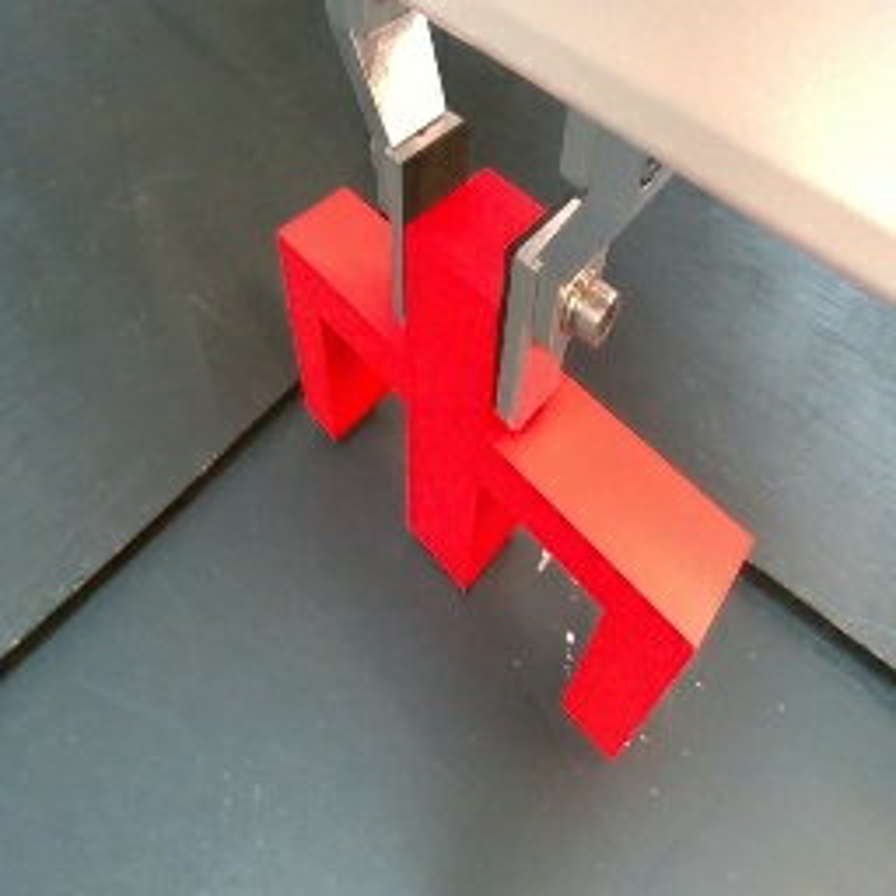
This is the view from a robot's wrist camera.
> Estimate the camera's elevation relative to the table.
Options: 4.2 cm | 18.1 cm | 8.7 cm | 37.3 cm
18.1 cm
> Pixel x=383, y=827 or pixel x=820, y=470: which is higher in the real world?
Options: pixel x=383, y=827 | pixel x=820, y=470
pixel x=820, y=470
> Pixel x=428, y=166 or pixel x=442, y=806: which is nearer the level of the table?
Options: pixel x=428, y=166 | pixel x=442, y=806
pixel x=442, y=806
